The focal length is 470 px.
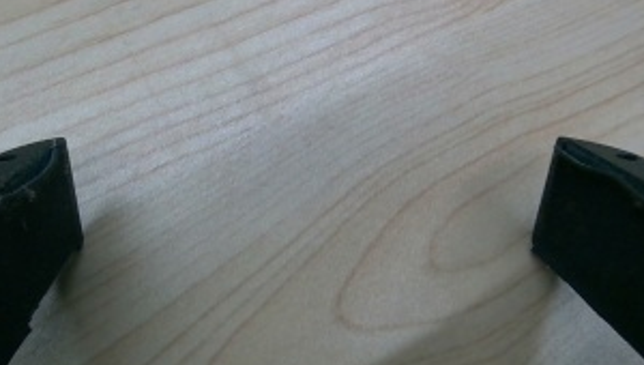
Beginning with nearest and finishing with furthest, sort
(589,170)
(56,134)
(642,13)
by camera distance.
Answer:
(589,170)
(56,134)
(642,13)

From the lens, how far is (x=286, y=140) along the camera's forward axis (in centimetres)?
10.6

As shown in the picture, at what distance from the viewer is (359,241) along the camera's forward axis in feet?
0.326

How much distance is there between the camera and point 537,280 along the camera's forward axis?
0.329 ft

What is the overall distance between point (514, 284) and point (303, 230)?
0.144ft

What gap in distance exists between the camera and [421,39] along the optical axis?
11.8cm

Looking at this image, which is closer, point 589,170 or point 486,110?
point 589,170

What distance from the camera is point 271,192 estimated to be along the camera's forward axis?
10.1 cm

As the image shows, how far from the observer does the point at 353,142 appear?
10.6cm

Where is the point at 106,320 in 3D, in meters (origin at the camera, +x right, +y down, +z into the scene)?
(-0.043, 0.027, 0.089)

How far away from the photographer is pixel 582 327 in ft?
0.319

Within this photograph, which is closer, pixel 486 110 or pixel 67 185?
pixel 67 185

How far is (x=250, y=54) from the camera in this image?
11.3cm

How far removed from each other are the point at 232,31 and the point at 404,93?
0.045 m

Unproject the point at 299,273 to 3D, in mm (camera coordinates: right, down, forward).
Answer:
(-5, 19, 96)

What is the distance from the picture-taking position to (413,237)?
10.0 cm

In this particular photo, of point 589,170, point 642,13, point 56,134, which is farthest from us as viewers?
point 642,13

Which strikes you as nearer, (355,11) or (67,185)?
(67,185)

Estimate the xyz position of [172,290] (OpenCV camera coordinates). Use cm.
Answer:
(-3.0, 2.2, 9.2)

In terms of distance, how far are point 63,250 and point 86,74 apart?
50 millimetres

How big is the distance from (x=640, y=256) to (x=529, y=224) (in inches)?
1.30

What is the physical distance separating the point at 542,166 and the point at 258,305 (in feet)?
0.228
